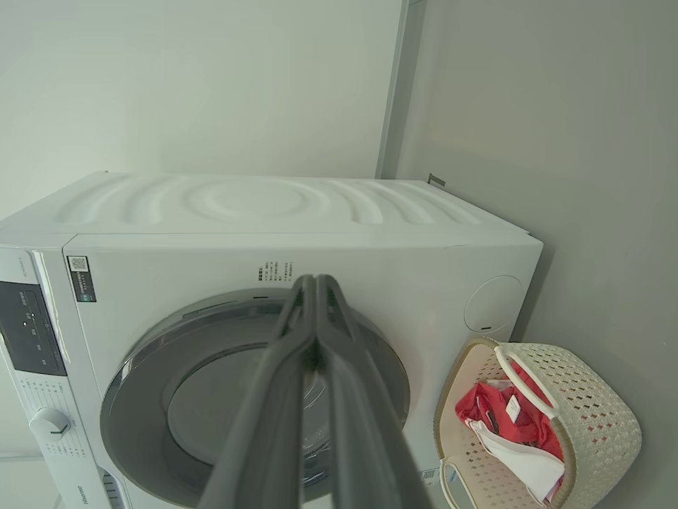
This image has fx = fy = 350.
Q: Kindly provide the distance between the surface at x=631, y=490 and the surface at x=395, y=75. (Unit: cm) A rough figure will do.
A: 100
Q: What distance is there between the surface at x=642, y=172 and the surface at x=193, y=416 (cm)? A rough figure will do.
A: 71
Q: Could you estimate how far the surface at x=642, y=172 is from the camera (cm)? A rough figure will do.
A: 44
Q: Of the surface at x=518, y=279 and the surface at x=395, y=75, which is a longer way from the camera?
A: surface at x=395, y=75
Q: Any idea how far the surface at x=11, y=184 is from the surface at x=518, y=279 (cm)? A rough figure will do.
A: 127
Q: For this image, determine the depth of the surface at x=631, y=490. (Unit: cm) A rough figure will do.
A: 42
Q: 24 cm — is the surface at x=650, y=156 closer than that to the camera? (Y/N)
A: N.
